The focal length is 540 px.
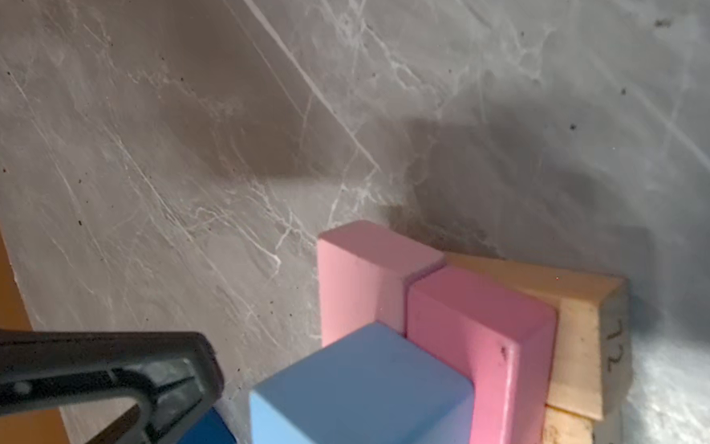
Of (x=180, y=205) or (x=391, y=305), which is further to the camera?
(x=180, y=205)

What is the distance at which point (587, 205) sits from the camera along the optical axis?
10.7cm

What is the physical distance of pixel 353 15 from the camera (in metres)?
0.150

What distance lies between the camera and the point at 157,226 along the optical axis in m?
0.289

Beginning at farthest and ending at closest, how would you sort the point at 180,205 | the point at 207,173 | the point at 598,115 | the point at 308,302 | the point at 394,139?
the point at 180,205 > the point at 207,173 > the point at 308,302 > the point at 394,139 > the point at 598,115

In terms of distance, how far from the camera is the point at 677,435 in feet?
0.334

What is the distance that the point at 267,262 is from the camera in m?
0.219

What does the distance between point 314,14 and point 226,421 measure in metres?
0.200

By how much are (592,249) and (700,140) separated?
32 mm

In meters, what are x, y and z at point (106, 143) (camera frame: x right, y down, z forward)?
(-0.117, -0.036, 0.313)

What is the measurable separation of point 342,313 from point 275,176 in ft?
0.256

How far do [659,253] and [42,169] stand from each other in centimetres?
39.7

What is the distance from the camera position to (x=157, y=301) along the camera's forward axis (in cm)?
31.6

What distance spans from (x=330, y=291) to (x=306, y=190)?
5.9 centimetres

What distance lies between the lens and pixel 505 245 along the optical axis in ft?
0.417

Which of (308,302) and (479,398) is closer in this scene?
(479,398)

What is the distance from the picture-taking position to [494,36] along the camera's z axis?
0.381 ft

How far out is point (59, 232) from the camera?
41.9 centimetres

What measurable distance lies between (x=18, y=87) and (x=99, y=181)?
10.8 cm

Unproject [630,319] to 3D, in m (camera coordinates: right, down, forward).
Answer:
(0.059, 0.020, 0.105)

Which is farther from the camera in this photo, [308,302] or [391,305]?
[308,302]

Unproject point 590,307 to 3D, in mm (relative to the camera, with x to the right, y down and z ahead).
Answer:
(45, 16, 96)

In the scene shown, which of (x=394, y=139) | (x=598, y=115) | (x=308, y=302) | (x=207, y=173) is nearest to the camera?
(x=598, y=115)
